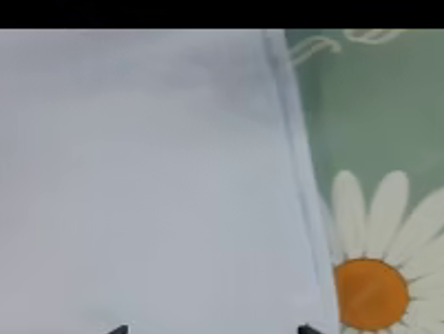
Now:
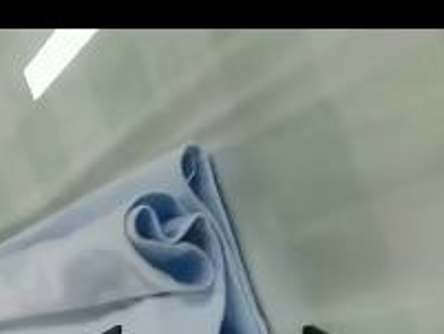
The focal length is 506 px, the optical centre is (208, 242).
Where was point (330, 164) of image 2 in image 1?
out of view
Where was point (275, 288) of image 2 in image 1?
out of view
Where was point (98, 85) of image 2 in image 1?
out of view
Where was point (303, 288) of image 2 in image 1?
out of view
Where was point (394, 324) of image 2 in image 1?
out of view
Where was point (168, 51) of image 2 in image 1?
out of view
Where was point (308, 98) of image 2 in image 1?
out of view
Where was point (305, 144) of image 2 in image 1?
out of view
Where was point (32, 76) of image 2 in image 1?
out of view
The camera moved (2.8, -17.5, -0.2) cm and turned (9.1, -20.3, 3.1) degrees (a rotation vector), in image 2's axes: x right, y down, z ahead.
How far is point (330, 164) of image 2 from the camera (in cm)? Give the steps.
In image 1: out of view, so can't triangulate
Estimated depth ≈ 18.5 cm
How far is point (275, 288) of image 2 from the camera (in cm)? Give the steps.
In image 1: out of view, so can't triangulate
Estimated depth ≈ 21.2 cm
